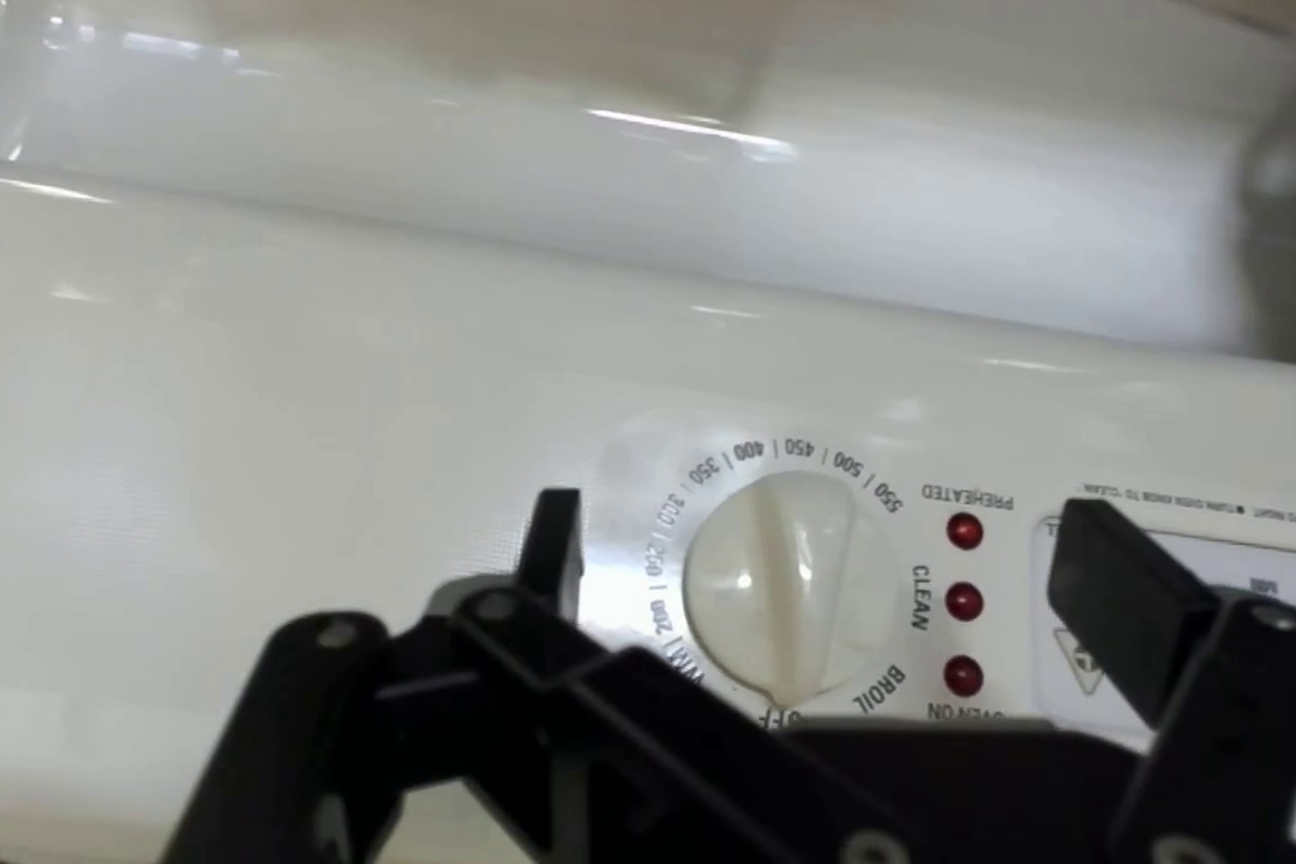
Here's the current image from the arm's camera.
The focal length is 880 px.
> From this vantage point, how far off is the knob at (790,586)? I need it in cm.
20.7 centimetres.
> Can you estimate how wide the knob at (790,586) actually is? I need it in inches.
2.1 inches.
